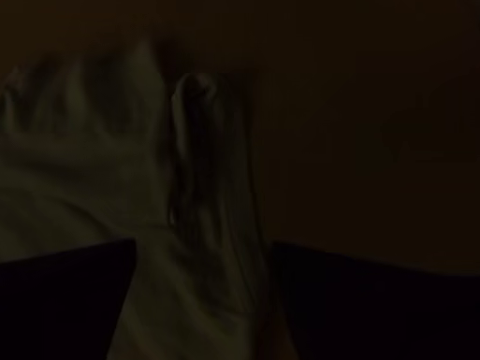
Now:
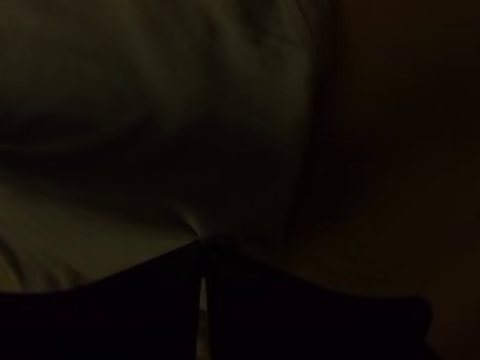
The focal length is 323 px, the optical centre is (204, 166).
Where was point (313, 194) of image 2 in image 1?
out of view
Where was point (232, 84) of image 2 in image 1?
[195, 340]
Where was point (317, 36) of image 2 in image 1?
[257, 300]
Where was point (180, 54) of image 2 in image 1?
[154, 318]
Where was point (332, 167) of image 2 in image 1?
out of view
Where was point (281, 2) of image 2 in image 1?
[229, 277]
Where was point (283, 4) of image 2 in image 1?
[230, 278]
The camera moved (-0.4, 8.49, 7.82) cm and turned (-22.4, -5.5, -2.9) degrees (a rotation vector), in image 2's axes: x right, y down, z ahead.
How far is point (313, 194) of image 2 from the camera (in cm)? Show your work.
In image 1: out of view, so can't triangulate
Estimated depth ~ 18.0 cm
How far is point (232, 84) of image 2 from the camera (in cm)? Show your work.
In image 1: (195, 340)
Lens distortion: too large to triangulate
Estimated depth ~ 17.6 cm
